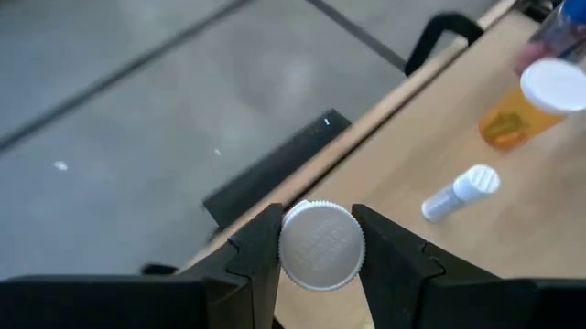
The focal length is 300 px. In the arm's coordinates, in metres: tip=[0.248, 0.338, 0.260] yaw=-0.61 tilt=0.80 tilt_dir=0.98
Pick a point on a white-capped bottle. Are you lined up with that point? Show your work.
White-capped bottle: at (320, 246)
Where the gripper would land if lowered vertically: (322, 218)
Gap right in the image: about -0.002 m
Gap up in the image: about -0.013 m
Image right, in the arm's axes = (cos(yaw), sin(yaw)) = (cos(-0.61), sin(-0.61)) = (0.820, -0.573)
Image up, in the arm's axes = (-sin(yaw), cos(yaw)) = (0.573, 0.820)
Move = gap right * image right + gap up * image up = -0.002 * (0.820, -0.573) + (-0.013) * (0.573, 0.820) = (-0.009, -0.010) m
Target = tip + move = (0.248, 0.338) + (-0.009, -0.010) = (0.239, 0.328) m
Length of the move = sqrt((-0.009)^2 + (-0.010)^2) = 0.013 m
Lined up (within 0.02 m)? 0.013 < 0.02, so yes
